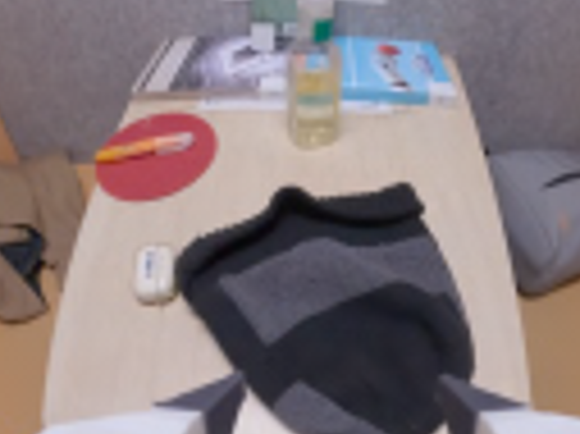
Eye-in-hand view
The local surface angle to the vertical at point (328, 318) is 83°.
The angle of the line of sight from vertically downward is 41°.
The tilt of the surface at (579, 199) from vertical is 78°.
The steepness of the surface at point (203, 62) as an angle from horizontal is 2°.
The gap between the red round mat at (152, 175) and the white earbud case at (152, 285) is 3.9 in.
